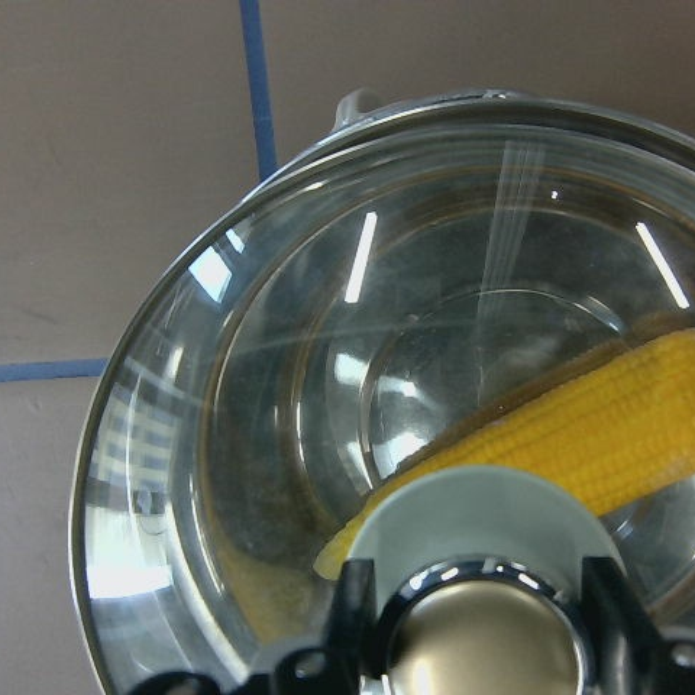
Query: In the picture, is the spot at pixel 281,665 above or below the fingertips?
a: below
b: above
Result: a
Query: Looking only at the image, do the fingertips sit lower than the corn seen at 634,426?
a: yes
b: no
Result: a
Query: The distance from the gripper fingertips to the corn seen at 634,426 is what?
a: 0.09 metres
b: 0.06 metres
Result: a
